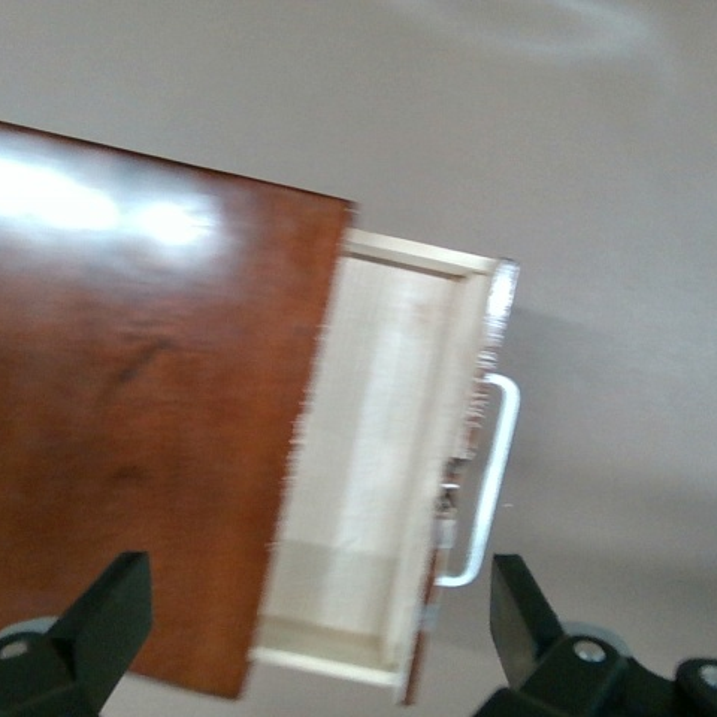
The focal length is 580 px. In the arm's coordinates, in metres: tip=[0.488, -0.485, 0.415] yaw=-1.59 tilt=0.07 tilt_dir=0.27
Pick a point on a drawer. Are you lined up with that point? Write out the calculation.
Drawer: at (383, 447)
Where the gripper would land: (352, 433)
Offset right in the picture ≈ 0.024 m
Offset up in the picture ≈ -0.012 m
Picture right, in the arm's axes = (cos(yaw), sin(yaw)) = (cos(-1.59), sin(-1.59)) = (-0.019, -1.000)
Picture up, in the arm's axes = (-sin(yaw), cos(yaw)) = (1.000, -0.019)
Move = offset right · picture right + offset up · picture up = 0.024 · (-0.019, -1.000) + (-0.012) · (1.000, -0.019) = (-0.012, -0.024) m
Goal = tip + move = (0.488, -0.485) + (-0.012, -0.024) = (0.476, -0.509) m
Length of the move = √((-0.012)² + (-0.024)²) = 0.027 m
Lined up (within 0.02 m)? 0.027 ≥ 0.02, so no
